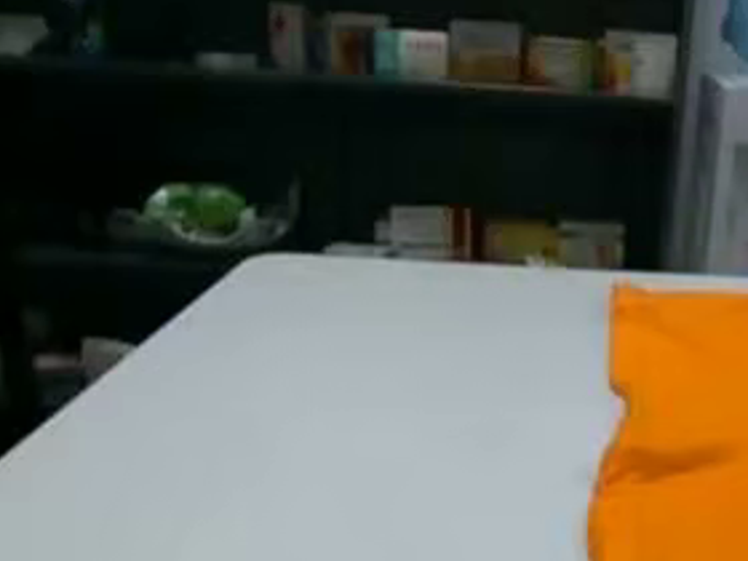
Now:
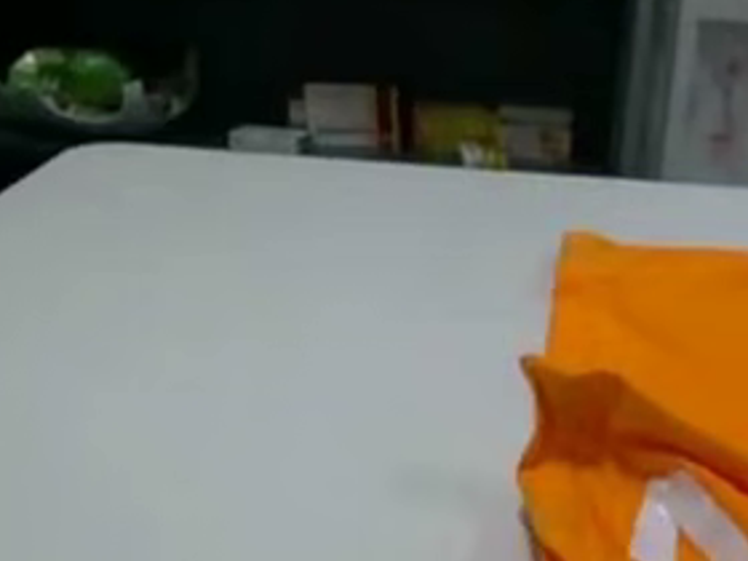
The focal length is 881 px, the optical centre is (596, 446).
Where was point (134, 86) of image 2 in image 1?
[248, 213]
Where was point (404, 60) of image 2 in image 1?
[477, 184]
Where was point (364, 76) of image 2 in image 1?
[443, 198]
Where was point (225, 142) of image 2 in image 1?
[321, 258]
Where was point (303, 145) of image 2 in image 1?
[388, 259]
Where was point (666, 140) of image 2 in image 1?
[709, 248]
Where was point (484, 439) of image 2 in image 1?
[567, 440]
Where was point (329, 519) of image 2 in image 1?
[468, 482]
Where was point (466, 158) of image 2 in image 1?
[530, 268]
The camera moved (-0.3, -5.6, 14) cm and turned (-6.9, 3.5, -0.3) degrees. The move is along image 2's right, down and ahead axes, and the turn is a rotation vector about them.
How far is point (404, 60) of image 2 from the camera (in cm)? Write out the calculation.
In image 1: (477, 184)
Lens distortion: small
Corrected for the turn = (477, 184) rotated by (6.9, -3.5, 0.3) degrees = (417, 59)
Parallax in x = 417 - 404 = 13 px
Pixels from centre = 417 - 596 = -179 px
Depth = (focal length · move right - pixels from centre · move ahead) / parallax = (881 · (-0.3) - (-179) · 14) / 13 = (-264.3 - (-2506)) / 13 = 2241.7 / 13 = 172.4 cm
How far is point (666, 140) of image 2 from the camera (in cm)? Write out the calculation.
In image 1: (709, 248)
Lens distortion: small
Corrected for the turn = (709, 248) rotated by (6.9, -3.5, 0.3) degrees = (659, 135)
Parallax in x = 659 - 666 = -7 px, too small to triangulate
Depth ≈ 152.1 cm
